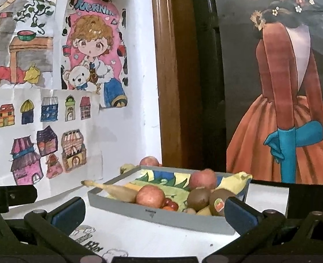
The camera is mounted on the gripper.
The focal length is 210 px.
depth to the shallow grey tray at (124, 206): 434 mm
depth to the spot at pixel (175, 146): 741 mm
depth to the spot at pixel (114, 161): 667 mm
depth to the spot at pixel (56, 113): 486 mm
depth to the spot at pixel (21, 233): 67 mm
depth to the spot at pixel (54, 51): 472 mm
